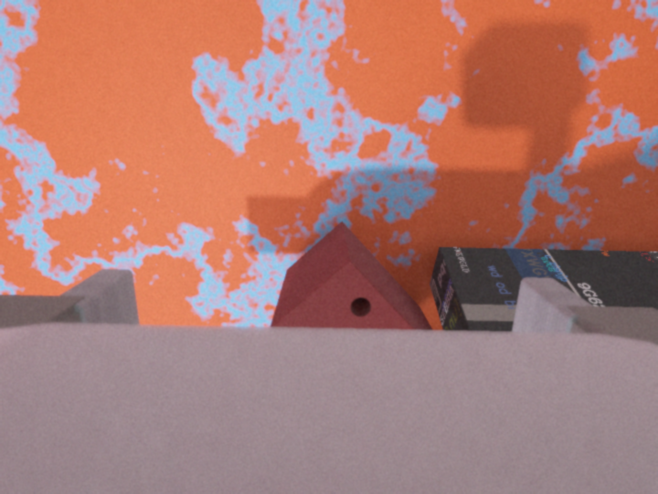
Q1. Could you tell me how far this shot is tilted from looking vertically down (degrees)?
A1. 15 degrees.

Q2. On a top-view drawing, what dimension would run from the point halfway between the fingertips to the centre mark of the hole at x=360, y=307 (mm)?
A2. 19 millimetres.

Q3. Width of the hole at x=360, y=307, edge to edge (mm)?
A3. 8 millimetres.

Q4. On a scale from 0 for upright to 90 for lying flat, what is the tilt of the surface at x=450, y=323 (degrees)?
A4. 0 degrees.

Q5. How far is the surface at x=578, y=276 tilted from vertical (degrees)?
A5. 22 degrees.

